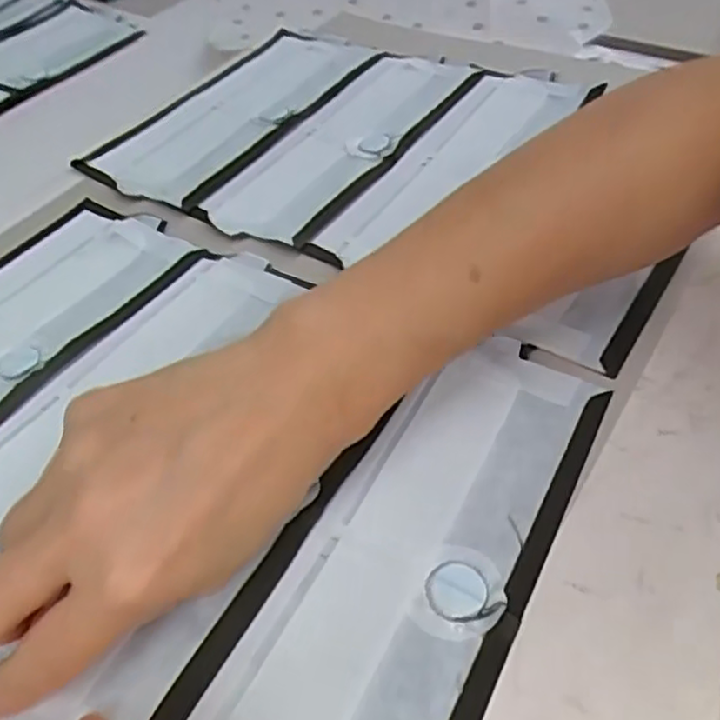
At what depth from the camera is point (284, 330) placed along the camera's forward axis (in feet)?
0.782

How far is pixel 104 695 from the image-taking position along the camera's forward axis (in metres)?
0.232

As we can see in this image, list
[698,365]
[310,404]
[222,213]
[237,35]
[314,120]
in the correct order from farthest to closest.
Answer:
[237,35] → [314,120] → [222,213] → [698,365] → [310,404]

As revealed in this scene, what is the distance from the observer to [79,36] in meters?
0.639

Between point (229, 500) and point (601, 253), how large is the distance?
17.9 centimetres

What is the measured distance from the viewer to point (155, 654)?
0.786 feet

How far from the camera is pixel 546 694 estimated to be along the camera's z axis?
0.735 ft

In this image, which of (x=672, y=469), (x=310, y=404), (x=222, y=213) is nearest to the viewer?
(x=310, y=404)

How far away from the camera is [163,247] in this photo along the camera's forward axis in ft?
1.303

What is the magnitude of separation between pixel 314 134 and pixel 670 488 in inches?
12.63

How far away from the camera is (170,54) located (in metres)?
0.588

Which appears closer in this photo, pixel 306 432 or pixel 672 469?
pixel 306 432

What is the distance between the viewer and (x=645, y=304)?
336 mm

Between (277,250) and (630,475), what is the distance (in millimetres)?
219

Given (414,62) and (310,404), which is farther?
(414,62)

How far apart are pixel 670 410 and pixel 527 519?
8.5cm

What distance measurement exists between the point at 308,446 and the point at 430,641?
0.080 metres

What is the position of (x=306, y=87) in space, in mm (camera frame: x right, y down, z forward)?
(-39, -199, 499)

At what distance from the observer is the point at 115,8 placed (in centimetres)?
66.4

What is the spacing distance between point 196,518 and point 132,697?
74mm

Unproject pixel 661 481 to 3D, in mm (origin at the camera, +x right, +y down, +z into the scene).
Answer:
(121, 49, 274)

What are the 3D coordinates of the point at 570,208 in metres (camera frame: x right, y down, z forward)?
(0.084, -0.060, 0.272)
